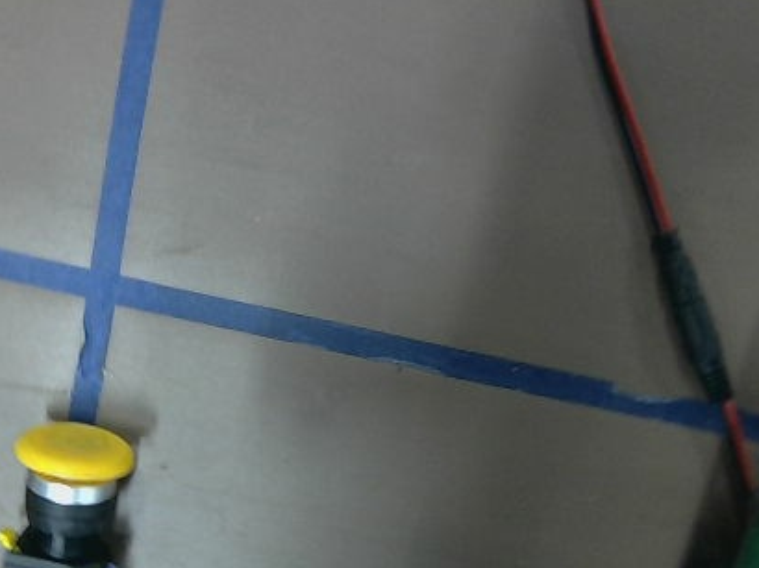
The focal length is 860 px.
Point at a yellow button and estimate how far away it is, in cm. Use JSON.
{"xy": [67, 452], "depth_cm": 27.5}
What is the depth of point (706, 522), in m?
0.298
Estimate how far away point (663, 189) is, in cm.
27.7
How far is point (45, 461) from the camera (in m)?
0.270
